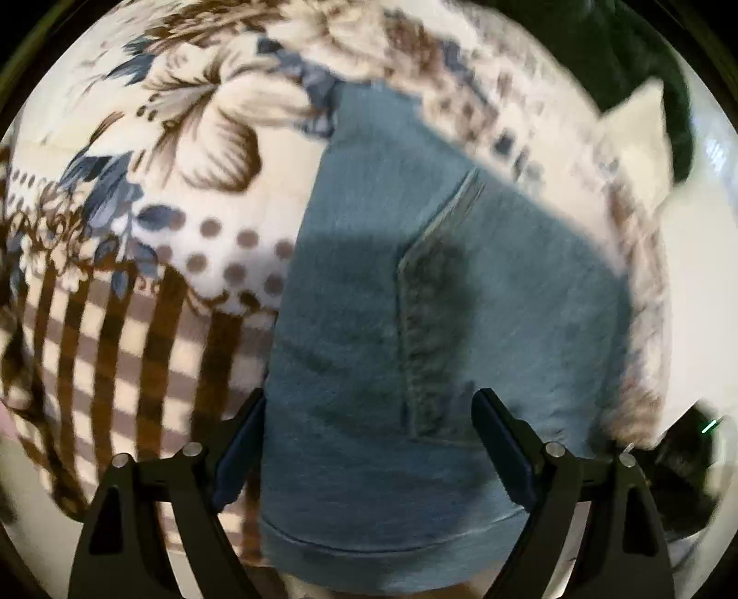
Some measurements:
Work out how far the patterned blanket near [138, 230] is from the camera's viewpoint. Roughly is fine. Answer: 11 centimetres
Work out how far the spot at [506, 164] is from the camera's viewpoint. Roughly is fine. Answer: 20 centimetres
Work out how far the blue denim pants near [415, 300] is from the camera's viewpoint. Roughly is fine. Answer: 14 centimetres
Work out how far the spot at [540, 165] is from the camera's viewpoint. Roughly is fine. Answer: 22 centimetres
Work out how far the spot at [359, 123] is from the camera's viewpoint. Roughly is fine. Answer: 14 centimetres
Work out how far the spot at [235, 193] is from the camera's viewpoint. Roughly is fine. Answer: 13 centimetres
